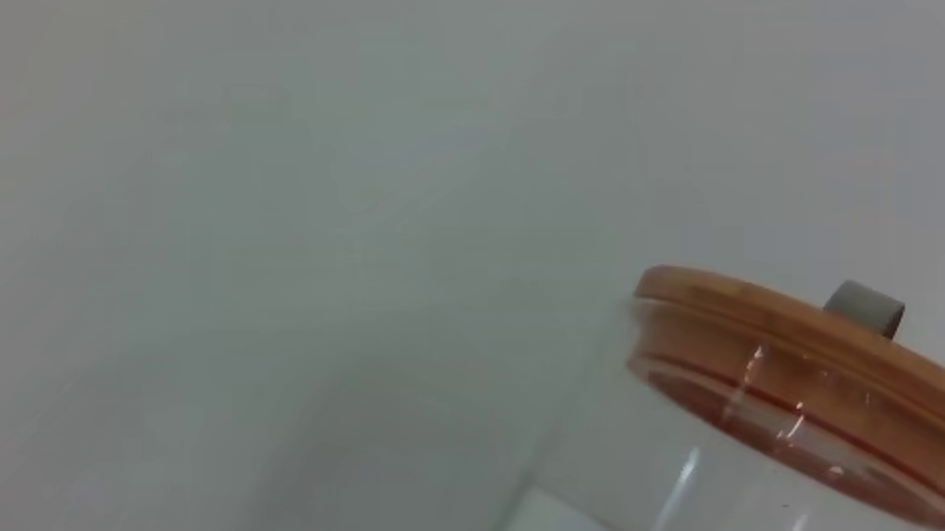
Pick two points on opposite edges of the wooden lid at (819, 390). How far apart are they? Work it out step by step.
True span ≈ 4.6 cm
Opposite edges: (785, 464), (852, 323)
Apparent span = sqrt((852 - 785)^2 + (464 - 323)^2) = 156 px
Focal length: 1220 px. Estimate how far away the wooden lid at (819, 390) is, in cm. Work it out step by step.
Depth = focal length * true span / apparent span = 1220 * 4.6 / 156 = 36.0 cm
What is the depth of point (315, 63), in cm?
51.5
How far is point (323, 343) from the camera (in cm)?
52.2
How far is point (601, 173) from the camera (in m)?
0.541
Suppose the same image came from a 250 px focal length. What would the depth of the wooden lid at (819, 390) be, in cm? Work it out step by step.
Depth = focal length * true span / apparent span = 250 * 4.6 / 156 = 7.4 cm
